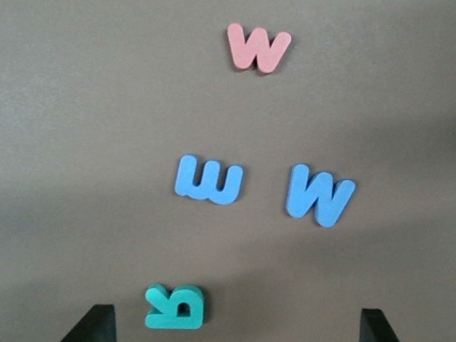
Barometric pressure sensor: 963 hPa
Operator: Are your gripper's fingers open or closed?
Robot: My gripper's fingers are open, with a wide gap between them.
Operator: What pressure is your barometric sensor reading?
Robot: My barometric sensor is reading 963 hPa.
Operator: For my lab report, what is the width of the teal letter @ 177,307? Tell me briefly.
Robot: 1.3 inches or so.
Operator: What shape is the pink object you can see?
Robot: The letter W
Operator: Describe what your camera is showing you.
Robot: Four colourful letter-shaped pieces, one pink, two blue and one teal, are spread out on a plain grey surface, with two dark gripper fingers at the bottom edge.
